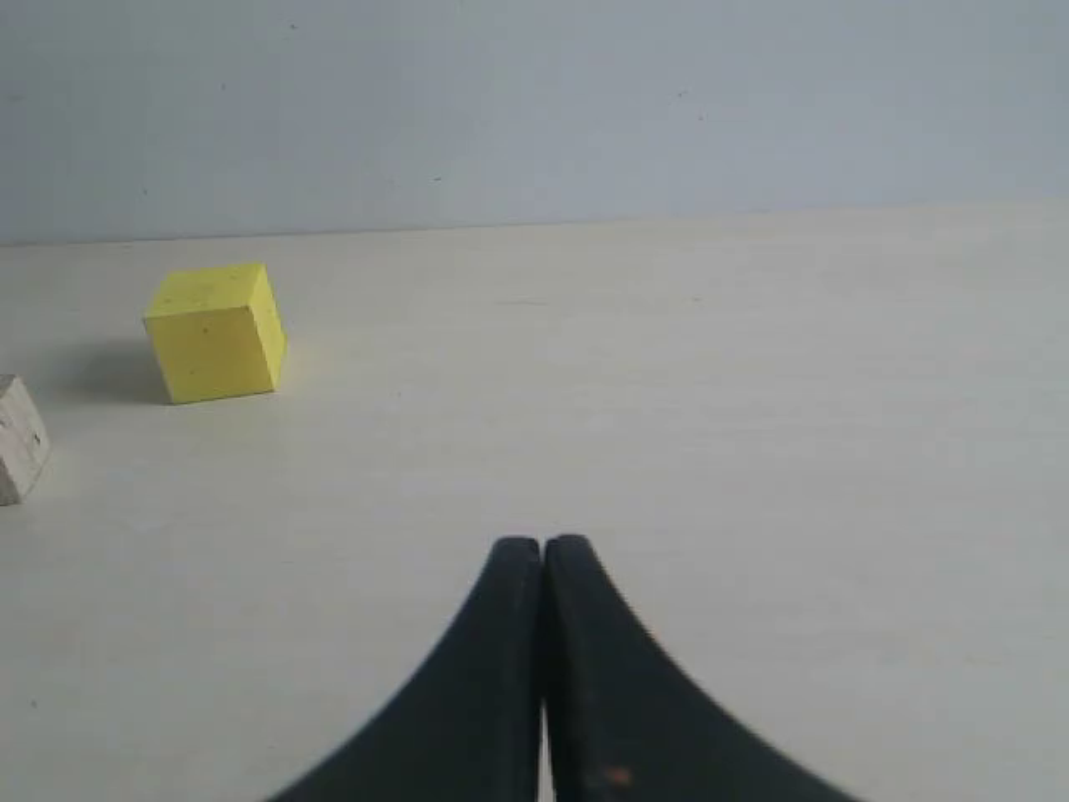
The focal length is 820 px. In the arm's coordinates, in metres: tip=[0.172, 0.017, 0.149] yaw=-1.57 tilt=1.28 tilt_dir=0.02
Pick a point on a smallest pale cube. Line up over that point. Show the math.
Smallest pale cube: pixel (24, 441)
Spot straight below the gripper: below the picture
Error right in the picture ≈ -0.279 m
Error up in the picture ≈ 0.253 m
Picture right, in the arm's axes = (cos(yaw), sin(yaw)) = (cos(-1.57), sin(-1.57)) = (0.001, -1.000)
Picture up, in the arm's axes = (-sin(yaw), cos(yaw)) = (1.000, 0.001)
Move = error right × picture right + error up × picture up = -0.279 × (0.001, -1.000) + 0.253 × (1.000, 0.001) = (0.253, 0.279) m
Goal = tip + move = (0.172, 0.017) + (0.253, 0.279) = (0.425, 0.296) m
Length of the move = √(0.253² + 0.279²) = 0.377 m
Lined up before moving (within 0.02 m)? 0.377 ≥ 0.02, so no
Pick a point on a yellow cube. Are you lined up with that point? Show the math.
Yellow cube: pixel (212, 324)
Spot straight below the gripper: below the picture
Error right in the picture ≈ -0.191 m
Error up in the picture ≈ 0.318 m
Picture right, in the arm's axes = (cos(yaw), sin(yaw)) = (cos(-1.57), sin(-1.57)) = (0.001, -1.000)
Picture up, in the arm's axes = (-sin(yaw), cos(yaw)) = (1.000, 0.001)
Move = error right × picture right + error up × picture up = -0.191 × (0.001, -1.000) + 0.318 × (1.000, 0.001) = (0.318, 0.191) m
Goal = tip + move = (0.172, 0.017) + (0.318, 0.191) = (0.490, 0.208) m
Length of the move = √(0.318² + 0.191²) = 0.371 m
Lined up (within 0.02 m)? 0.371 ≥ 0.02, so no
